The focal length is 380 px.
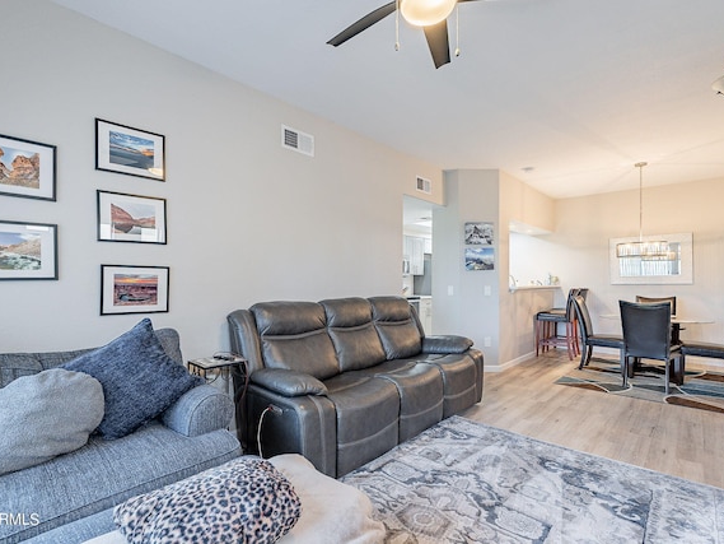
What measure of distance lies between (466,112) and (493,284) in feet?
7.84

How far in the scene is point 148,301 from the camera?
2408mm

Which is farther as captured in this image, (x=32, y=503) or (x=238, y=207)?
(x=238, y=207)

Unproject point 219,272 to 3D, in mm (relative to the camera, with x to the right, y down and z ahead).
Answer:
(-1047, 1, 2775)

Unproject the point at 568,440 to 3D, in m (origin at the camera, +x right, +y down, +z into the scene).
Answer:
(1.53, 1.25, 2.86)

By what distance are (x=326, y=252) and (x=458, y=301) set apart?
229 cm

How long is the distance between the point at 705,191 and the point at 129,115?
725 cm

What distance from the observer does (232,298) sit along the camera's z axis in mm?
2849

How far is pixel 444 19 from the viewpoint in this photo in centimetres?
169

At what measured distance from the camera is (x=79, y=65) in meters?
2.15

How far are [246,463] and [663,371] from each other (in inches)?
218

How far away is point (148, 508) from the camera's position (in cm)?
104

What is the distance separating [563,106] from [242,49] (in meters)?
2.62

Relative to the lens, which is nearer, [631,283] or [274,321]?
[274,321]

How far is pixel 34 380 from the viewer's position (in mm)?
1551

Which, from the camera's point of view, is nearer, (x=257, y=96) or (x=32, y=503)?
(x=32, y=503)

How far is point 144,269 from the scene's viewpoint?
239 centimetres

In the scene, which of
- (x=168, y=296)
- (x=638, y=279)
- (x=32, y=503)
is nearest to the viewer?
(x=32, y=503)

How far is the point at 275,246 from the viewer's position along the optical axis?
10.3ft

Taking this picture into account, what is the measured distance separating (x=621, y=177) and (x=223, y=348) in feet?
19.0

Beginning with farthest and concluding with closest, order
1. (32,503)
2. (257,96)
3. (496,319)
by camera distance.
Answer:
(496,319), (257,96), (32,503)

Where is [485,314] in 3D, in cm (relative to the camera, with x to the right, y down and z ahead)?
(162, 55, 504)

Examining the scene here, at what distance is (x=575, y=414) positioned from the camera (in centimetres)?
343
